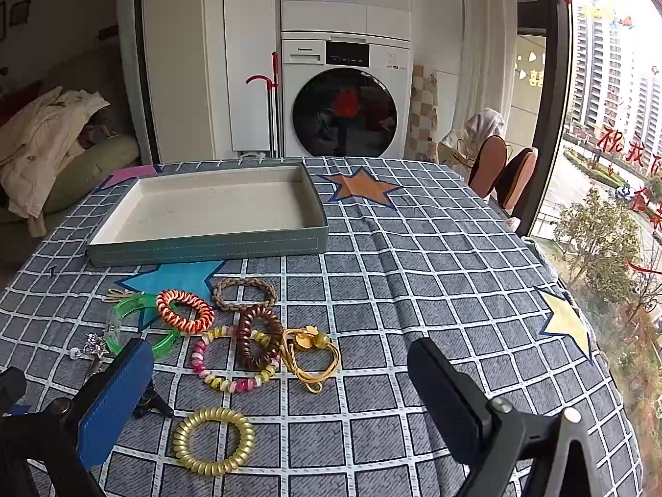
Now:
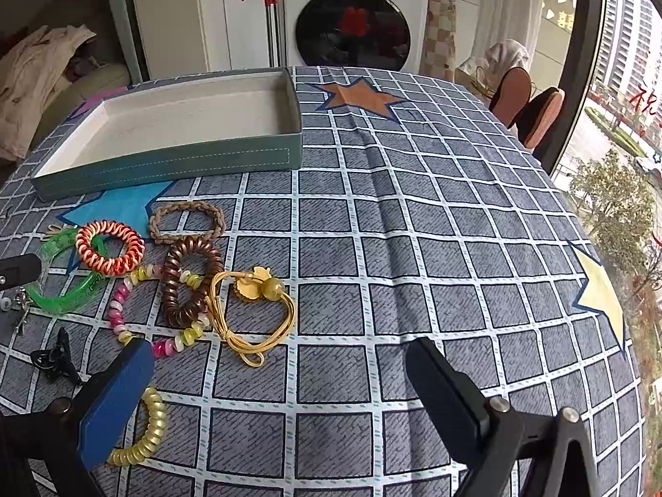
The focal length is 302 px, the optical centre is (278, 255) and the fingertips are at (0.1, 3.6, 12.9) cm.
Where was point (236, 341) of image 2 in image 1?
[303, 375]
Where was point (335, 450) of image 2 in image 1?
[379, 441]
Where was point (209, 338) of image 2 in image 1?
[278, 376]
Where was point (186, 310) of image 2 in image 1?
[262, 357]
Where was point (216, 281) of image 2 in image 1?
[285, 336]
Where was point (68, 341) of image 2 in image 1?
[154, 385]
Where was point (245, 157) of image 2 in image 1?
[282, 244]
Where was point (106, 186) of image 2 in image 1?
[162, 260]
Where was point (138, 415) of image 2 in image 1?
[228, 435]
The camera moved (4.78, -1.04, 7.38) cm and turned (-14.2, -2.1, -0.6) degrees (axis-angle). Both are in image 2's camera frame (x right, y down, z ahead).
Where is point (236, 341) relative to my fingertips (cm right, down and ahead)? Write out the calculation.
Match in image 1: (303, 375)
Lens distortion: small
With the camera's turn undone = (303, 375) rotated by (14.2, 2.1, 0.6) degrees = (311, 295)
Parallax in x = 311 - 236 = 75 px
Pixels from centre = 311 - 278 = 33 px
Depth = (focal length * move right - pixels from centre * move ahead) / parallax = (302 * 4.78 - 33 * 7.38) / 75 = (1443.56 - 243.54) / 75 = 1200.02 / 75 = 16.0 cm
Right of the camera: about -2.3 cm
Down from the camera: about 4.7 cm
Offset = (right, down, depth) - fingertips = (-2.3, 4.7, 16.0) - (0.1, 3.6, 12.9) = (-2.4, 1.1, 3.1) cm
Is that point where the fingertips would close? no
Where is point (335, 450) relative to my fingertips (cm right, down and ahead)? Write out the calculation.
Match in image 1: (379, 441)
Lens distortion: too large to triangulate
Depth: about 12.3 cm
Right of the camera: about 2.8 cm
Down from the camera: about 9.5 cm
Offset = (right, down, depth) - fingertips = (2.8, 9.5, 12.3) - (0.1, 3.6, 12.9) = (2.7, 5.9, -0.6) cm
Is that point where the fingertips would close? no
